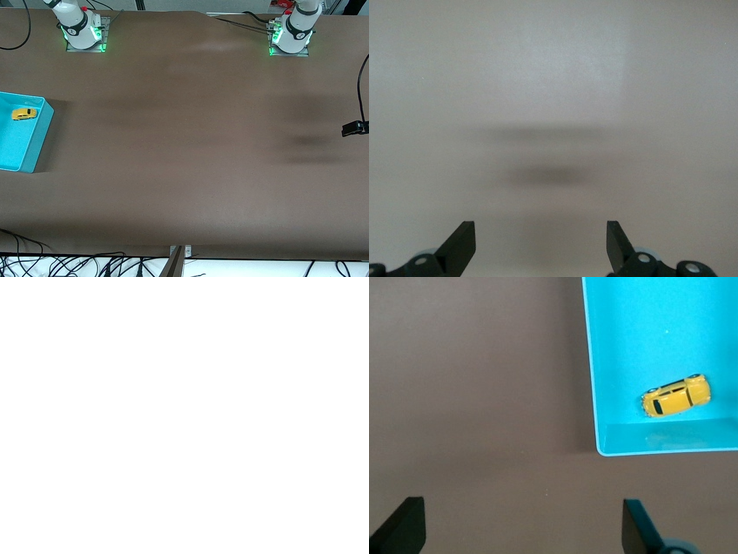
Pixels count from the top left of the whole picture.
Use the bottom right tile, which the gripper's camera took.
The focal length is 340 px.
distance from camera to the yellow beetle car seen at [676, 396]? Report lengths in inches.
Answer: approx. 20.7 in
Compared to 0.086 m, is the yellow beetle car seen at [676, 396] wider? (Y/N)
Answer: N
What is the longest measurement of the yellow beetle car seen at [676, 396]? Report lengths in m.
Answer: approx. 0.106 m
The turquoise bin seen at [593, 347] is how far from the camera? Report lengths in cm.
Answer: approx. 49.5 cm
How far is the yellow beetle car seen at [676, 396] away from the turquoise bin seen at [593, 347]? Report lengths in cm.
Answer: approx. 15.5 cm
